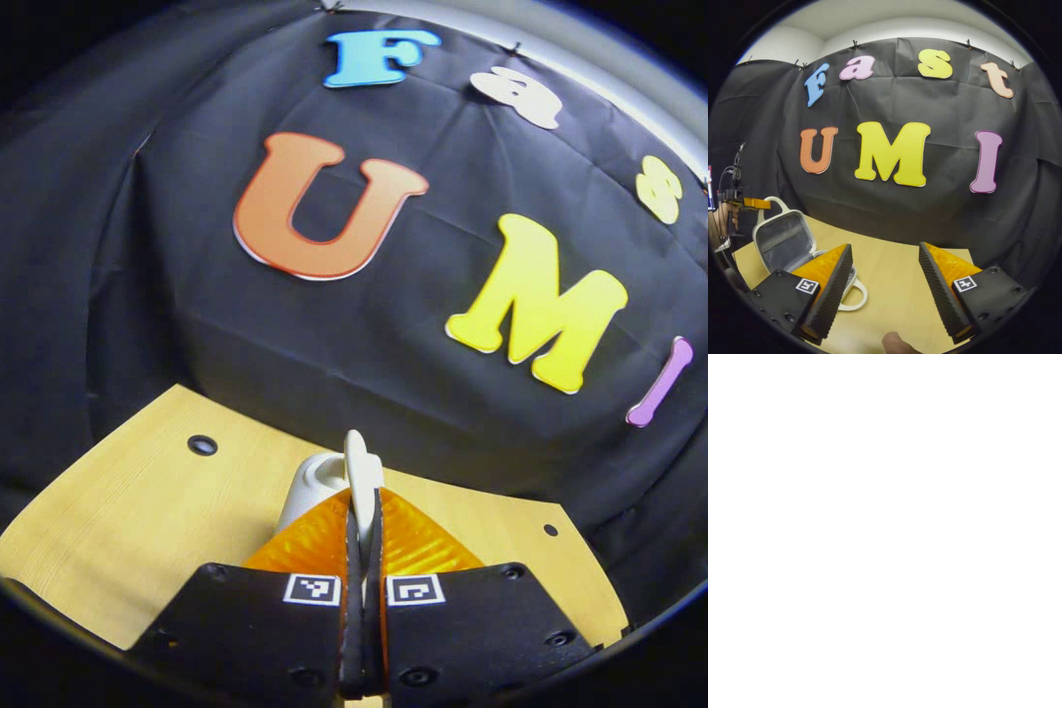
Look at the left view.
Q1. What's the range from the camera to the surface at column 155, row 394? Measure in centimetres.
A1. 58.7 cm

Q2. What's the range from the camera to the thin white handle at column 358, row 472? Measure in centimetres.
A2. 13.3 cm

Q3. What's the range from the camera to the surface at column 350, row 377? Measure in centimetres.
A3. 54.8 cm

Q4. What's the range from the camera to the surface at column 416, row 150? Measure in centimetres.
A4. 43.1 cm

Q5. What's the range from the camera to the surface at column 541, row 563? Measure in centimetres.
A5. 42.8 cm

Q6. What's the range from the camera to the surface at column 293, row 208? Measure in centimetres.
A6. 46.6 cm

